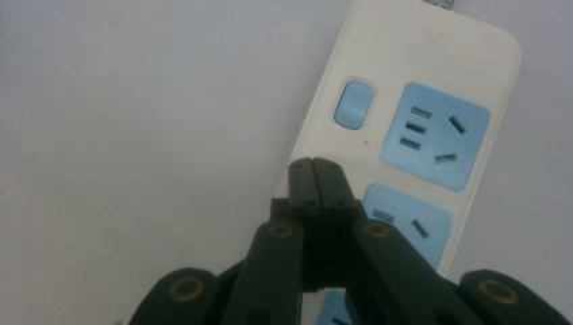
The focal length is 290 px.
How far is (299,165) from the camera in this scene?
93 millimetres

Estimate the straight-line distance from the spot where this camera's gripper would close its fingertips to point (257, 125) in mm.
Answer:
47

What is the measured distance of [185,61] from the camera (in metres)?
0.148

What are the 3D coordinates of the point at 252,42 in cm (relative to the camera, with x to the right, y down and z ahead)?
(-1.7, -6.0, 14.8)

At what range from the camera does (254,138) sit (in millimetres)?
144

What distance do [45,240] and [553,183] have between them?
0.246 meters

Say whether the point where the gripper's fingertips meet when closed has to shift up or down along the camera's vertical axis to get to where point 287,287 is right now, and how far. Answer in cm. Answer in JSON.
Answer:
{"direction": "down", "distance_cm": 1.6}

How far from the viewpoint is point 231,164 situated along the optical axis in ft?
0.471

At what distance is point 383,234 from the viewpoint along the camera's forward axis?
0.069m

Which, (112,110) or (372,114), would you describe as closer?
(372,114)

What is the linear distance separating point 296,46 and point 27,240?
0.163 meters

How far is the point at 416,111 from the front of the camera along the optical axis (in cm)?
11.3

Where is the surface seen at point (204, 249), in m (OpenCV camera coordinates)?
(-0.039, 0.042, 0.141)

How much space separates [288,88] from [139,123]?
7.6 centimetres

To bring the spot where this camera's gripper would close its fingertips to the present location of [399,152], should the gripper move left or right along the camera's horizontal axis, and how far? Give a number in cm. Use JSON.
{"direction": "right", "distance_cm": 3.4}

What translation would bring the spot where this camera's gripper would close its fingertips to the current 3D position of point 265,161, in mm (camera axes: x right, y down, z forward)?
(-19, -7, 31)

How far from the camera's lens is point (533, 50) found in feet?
0.470

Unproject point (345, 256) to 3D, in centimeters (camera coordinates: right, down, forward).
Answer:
(1.6, 2.5, 7.7)

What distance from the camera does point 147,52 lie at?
0.489 feet

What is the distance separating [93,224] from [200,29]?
0.362ft

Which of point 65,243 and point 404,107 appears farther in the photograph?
point 65,243

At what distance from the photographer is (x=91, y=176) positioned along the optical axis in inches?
5.70

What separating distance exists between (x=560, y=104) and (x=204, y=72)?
0.571 feet

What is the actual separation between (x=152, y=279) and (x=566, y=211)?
7.83 inches

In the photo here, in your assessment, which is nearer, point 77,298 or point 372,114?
point 372,114
